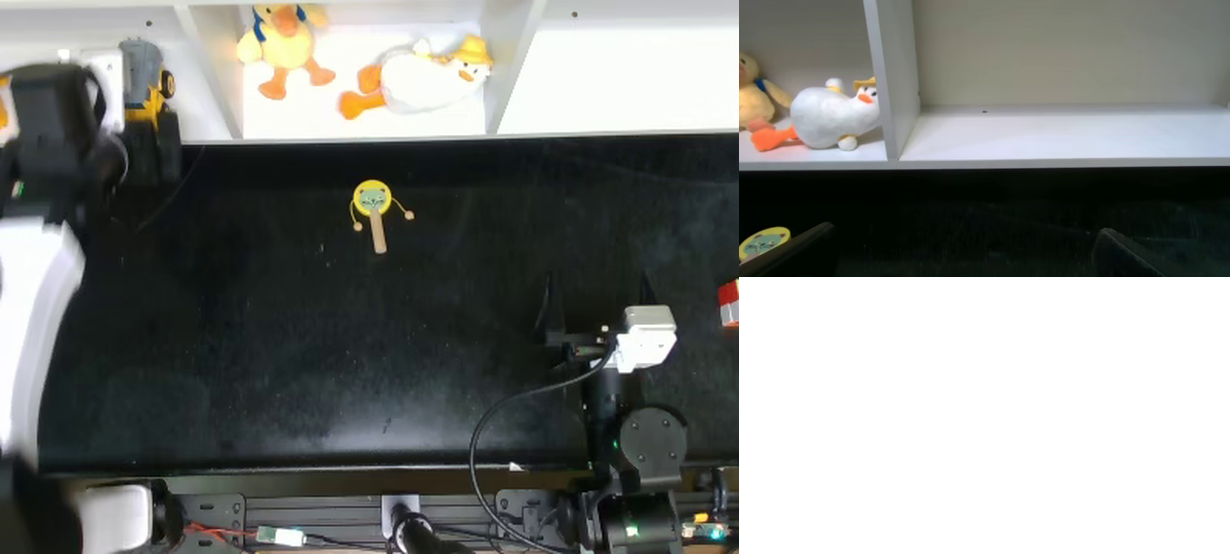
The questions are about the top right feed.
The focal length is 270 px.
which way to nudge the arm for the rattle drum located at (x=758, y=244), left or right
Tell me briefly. Going by the photo, left.
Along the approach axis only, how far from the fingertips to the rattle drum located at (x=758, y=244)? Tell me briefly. That'd be 138 mm.
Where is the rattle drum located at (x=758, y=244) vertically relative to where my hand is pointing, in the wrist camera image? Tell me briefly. I'd say 169 mm down.
